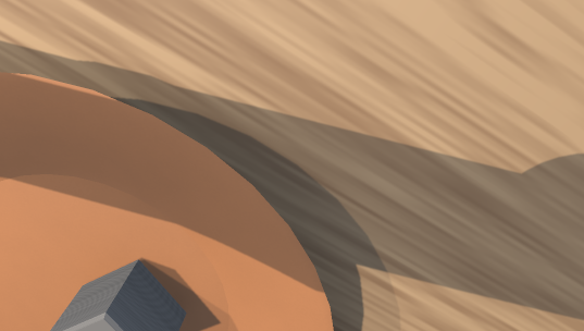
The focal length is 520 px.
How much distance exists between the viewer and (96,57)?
18.0 centimetres

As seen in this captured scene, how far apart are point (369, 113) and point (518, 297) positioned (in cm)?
9.9

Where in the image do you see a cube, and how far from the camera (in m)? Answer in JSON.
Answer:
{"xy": [117, 327], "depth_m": 0.191}

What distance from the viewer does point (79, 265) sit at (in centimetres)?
22.3

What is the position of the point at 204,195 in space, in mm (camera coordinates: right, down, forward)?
(-30, 11, 184)

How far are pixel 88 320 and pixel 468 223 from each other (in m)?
0.144

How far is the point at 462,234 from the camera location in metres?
0.193

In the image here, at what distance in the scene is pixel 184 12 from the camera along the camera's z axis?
16.8cm

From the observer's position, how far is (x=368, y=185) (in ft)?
0.619

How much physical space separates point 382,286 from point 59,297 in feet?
0.469

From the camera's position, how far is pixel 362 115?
0.176 m

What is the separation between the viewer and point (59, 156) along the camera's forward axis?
0.631 feet

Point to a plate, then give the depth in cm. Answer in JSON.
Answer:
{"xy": [49, 219], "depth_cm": 21.3}

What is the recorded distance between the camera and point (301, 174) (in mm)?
191

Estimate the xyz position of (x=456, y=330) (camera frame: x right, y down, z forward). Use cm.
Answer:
(7.0, 7.0, 21.7)
